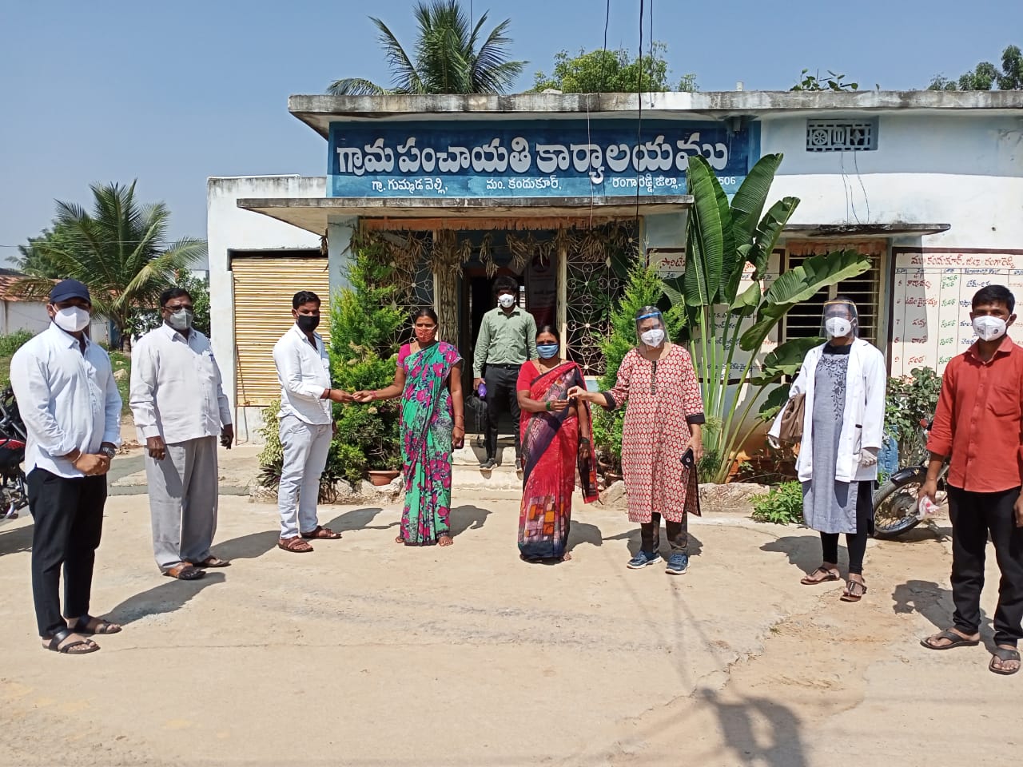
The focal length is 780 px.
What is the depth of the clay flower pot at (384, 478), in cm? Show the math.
Edge pixels: (368, 476), (399, 475)
Actual size ≈ 31.9 cm
Size in pixels = √((399 − 368)² + (476 − 475)²) = 31 px
Distance from the camera = focal length × actual size ÷ size in pixels = 780 × 31.9 ÷ 31 = 802.6 cm
